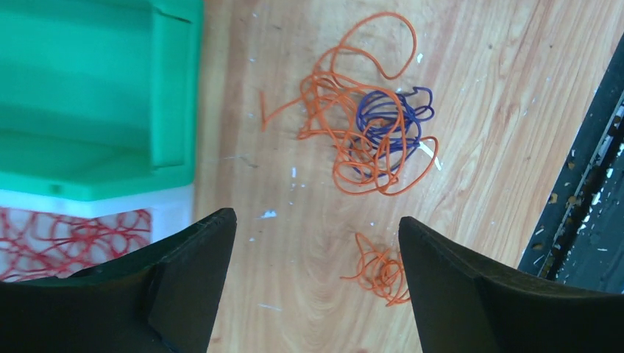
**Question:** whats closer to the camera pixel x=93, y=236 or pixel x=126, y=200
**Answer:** pixel x=126, y=200

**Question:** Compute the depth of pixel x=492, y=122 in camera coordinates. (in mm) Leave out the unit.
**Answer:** 242

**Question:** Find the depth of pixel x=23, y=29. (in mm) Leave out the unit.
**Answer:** 217

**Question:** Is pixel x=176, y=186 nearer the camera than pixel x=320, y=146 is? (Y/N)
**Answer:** Y

